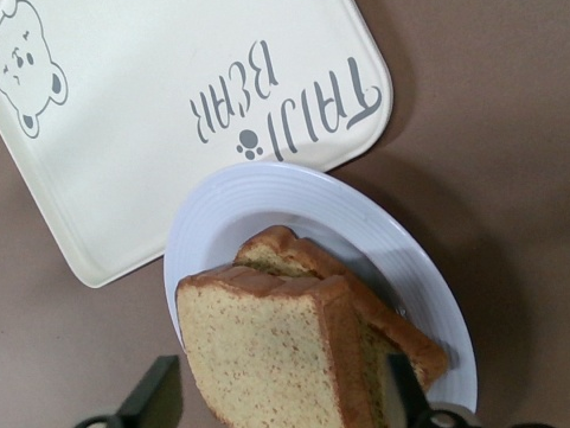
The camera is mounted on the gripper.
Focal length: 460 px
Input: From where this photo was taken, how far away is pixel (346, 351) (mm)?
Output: 207 mm
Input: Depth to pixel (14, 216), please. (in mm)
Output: 525 mm
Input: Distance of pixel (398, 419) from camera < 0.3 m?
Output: yes
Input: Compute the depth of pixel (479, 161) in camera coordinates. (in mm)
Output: 214 mm
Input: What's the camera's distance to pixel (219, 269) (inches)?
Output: 10.6 in
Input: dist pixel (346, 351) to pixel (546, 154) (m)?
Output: 0.126 m
